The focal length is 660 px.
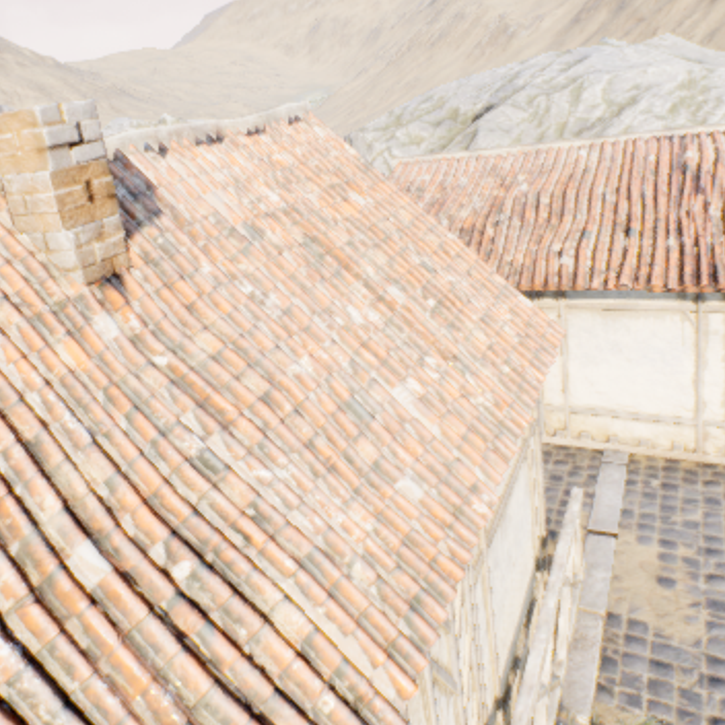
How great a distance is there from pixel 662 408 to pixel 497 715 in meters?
5.93

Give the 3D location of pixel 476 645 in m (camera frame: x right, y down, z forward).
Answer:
(0.83, 2.13, 5.54)

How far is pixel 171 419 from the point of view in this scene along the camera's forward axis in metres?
4.00

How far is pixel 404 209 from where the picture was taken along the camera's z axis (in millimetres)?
7895

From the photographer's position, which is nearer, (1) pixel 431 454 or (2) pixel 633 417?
(1) pixel 431 454

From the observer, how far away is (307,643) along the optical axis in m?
3.75

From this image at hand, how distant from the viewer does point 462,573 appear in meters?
4.65

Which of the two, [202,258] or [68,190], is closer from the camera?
[68,190]

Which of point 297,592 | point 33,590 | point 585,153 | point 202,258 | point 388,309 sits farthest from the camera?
point 585,153

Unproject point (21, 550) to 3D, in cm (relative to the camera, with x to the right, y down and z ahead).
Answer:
(-162, 88, 309)

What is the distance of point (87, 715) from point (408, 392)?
11.0ft

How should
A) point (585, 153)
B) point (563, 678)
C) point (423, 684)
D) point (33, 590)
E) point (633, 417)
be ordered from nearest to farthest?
point (33, 590), point (423, 684), point (563, 678), point (633, 417), point (585, 153)

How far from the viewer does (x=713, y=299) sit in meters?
9.70

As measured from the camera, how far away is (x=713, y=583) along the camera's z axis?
28.2ft

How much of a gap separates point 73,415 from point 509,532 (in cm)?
438

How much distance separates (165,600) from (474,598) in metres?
2.80

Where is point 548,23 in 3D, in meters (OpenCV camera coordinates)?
(20.12, -37.12, 70.35)

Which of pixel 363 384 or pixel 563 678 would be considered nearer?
pixel 363 384

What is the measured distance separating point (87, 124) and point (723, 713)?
770cm

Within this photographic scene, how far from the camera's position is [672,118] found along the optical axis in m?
20.3

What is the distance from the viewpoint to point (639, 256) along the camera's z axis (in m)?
9.47

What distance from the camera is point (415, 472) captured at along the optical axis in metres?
5.06

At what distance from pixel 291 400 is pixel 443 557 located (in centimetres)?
144
